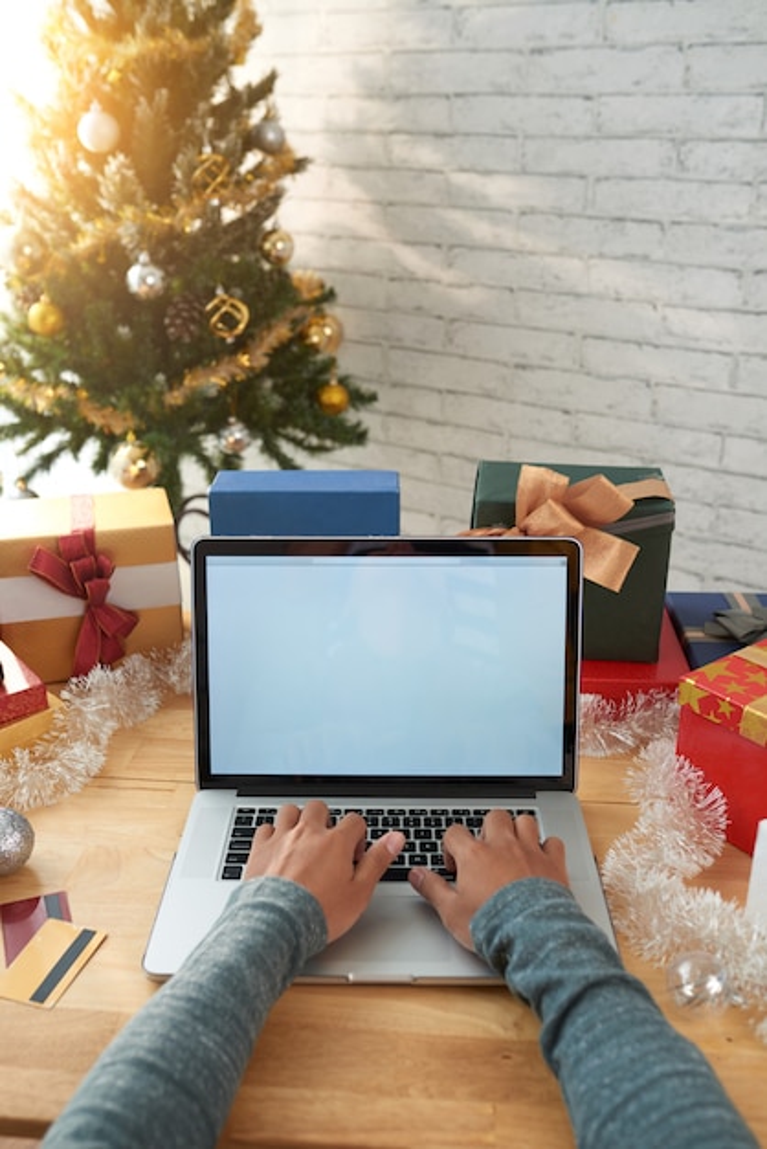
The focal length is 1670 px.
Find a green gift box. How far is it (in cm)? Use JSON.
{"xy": [600, 540], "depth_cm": 155.5}
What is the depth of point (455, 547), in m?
1.431
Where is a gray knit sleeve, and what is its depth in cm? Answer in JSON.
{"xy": [197, 1028], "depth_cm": 115.4}
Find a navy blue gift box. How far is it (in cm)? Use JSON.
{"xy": [305, 501], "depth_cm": 162.2}
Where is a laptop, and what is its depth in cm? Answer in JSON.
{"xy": [378, 720], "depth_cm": 144.1}
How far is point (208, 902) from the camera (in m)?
1.326
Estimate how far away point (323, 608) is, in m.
1.440
